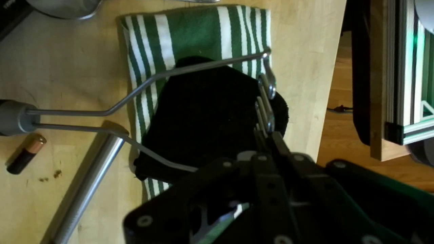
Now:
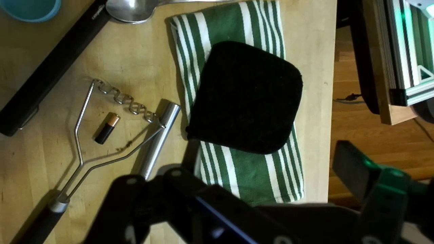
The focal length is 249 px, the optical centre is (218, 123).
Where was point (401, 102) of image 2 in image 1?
[396, 139]
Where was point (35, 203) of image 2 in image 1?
out of view
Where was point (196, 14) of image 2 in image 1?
[158, 17]
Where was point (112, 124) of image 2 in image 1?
[33, 151]
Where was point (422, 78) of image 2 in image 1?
[424, 115]
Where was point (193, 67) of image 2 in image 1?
[150, 86]
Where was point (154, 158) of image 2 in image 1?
[88, 197]
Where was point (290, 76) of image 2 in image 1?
[274, 109]
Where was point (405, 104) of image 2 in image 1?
[400, 142]
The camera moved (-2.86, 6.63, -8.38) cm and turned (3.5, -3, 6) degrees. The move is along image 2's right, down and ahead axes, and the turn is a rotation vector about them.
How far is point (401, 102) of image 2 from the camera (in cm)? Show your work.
Same point in image 1: (396, 139)
Lens distortion: small
Without the rotation = (396, 139) rotated by (-3.5, 3, -6) degrees = (419, 135)
Parallax in y = 135 − 102 = 33 px
Pixels from centre = 135 − 123 = 12 px
Depth = (focal length × move down − pixels from centre × move ahead) ÷ parallax = (249 × 6.63 − 12 × (-8.38)) ÷ 33 = (1650.87 − (-100.56)) ÷ 33 = 1751.43 ÷ 33 = 53.1 cm
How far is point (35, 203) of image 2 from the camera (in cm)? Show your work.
Same point in image 1: out of view, so can't triangulate
Depth by eye ≈ 37.2 cm
